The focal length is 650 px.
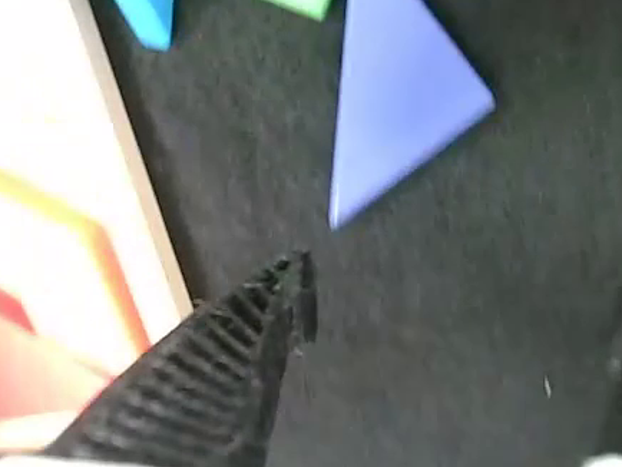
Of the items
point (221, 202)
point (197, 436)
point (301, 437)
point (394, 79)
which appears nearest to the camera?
point (197, 436)

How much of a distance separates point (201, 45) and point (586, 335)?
4.83 inches

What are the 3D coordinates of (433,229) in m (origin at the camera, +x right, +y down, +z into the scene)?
(0.031, -0.001, 0.163)

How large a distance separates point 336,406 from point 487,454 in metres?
0.046

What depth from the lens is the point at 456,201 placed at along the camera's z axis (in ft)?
0.519

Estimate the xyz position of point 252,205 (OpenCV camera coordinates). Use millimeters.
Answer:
(-15, -7, 168)

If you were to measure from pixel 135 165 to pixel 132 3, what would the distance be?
0.042 m

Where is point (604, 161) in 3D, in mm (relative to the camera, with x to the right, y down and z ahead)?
(69, -17, 148)

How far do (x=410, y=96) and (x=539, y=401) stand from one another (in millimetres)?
95

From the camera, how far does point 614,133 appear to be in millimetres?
144

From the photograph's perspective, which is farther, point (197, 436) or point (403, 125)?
point (403, 125)

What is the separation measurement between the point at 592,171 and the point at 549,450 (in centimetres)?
8.5

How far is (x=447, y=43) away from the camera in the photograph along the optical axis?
13.7cm

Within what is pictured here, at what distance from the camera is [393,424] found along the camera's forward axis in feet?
0.630

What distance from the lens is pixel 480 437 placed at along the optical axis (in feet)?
0.620

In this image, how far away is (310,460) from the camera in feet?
0.665

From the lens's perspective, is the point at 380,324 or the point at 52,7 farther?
the point at 380,324

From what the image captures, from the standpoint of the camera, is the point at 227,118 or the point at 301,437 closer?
the point at 227,118

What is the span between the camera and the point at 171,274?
0.582 ft

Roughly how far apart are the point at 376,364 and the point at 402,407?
0.016 m

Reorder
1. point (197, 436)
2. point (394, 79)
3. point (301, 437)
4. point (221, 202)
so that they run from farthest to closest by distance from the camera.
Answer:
1. point (301, 437)
2. point (221, 202)
3. point (394, 79)
4. point (197, 436)

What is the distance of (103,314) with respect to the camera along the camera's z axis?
0.601 feet

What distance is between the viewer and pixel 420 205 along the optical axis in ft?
0.525
